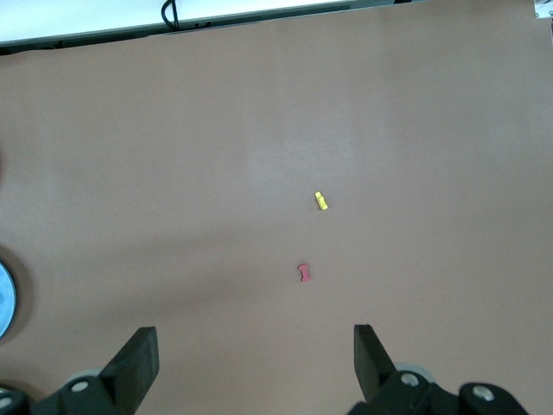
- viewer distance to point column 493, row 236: 64 cm.
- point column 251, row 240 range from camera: 61 cm.
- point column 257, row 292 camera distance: 62 cm.
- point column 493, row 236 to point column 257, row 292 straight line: 47 cm.
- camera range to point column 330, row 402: 64 cm.
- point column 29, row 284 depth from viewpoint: 59 cm.
